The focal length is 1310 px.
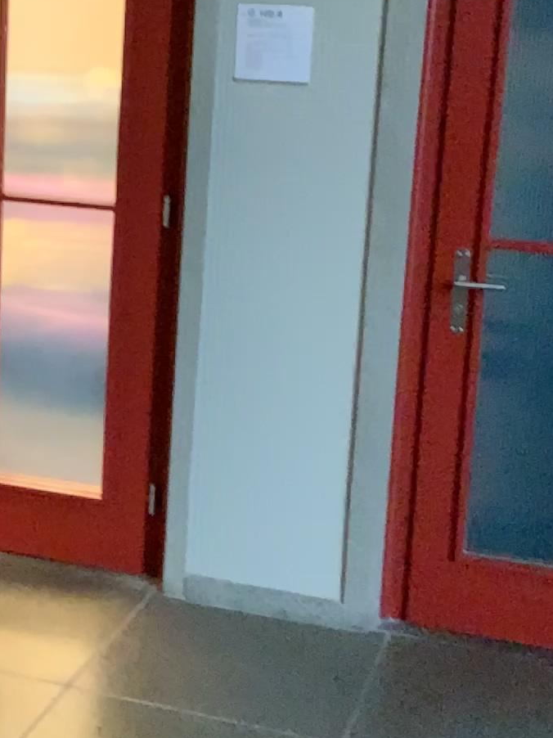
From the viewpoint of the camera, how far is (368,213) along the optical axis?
349 centimetres

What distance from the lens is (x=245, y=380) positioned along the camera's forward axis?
367 cm

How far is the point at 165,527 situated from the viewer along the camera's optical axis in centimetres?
384

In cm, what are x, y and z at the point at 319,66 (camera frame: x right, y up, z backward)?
(12, 80, -343)

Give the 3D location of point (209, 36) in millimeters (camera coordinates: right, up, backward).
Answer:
(-183, 908, -3502)

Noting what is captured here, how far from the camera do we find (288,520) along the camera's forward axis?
147 inches

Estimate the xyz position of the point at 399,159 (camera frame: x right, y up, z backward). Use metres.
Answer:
(0.33, 0.56, -3.48)

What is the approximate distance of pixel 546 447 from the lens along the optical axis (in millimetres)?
3580

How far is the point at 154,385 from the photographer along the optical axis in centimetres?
383

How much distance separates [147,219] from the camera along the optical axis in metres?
3.72

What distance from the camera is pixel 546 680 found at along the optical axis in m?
3.46

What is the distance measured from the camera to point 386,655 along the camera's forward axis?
353cm
